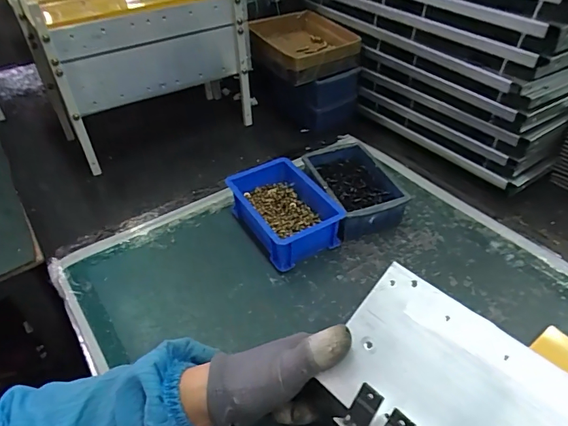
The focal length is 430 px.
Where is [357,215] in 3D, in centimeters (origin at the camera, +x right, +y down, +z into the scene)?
(8.9, 0.4, 52.1)

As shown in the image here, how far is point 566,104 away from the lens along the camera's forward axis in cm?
56.3

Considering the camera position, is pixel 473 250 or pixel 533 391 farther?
pixel 473 250

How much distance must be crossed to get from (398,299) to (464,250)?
0.28 meters

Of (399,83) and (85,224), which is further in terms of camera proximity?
(399,83)

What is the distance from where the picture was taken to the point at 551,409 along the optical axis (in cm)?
24.3

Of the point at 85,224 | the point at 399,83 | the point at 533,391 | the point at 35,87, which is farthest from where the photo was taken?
the point at 35,87

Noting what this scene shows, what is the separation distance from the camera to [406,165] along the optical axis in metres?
0.70

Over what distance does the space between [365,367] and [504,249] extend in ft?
1.12

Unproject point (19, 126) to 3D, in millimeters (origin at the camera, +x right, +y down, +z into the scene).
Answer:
(-512, -168, 834)

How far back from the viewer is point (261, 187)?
601 millimetres

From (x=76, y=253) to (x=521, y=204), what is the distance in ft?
1.98

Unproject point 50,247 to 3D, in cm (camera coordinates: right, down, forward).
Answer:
(-31.1, 4.6, 57.3)

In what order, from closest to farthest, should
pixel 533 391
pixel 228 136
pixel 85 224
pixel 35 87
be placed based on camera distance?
pixel 533 391 → pixel 85 224 → pixel 228 136 → pixel 35 87

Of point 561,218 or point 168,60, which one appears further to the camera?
point 168,60

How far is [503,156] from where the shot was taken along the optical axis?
58.8 cm

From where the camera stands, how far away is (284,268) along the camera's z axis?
20.51 inches

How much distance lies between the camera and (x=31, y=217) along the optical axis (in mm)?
628

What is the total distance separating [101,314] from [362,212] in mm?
322

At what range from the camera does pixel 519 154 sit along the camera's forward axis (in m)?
0.57

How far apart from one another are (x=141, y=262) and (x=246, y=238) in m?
0.14

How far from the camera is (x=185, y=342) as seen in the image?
14.26 inches

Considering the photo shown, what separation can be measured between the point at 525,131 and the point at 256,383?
464 mm
